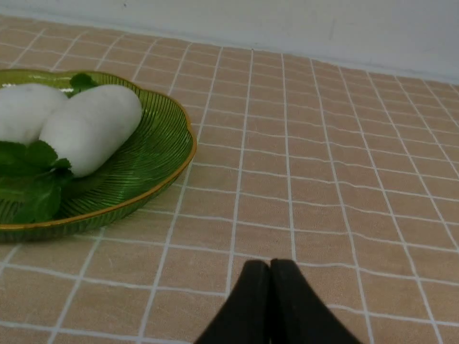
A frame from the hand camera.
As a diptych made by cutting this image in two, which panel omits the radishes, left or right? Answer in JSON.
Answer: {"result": "right"}
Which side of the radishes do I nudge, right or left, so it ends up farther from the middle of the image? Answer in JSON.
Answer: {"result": "right"}
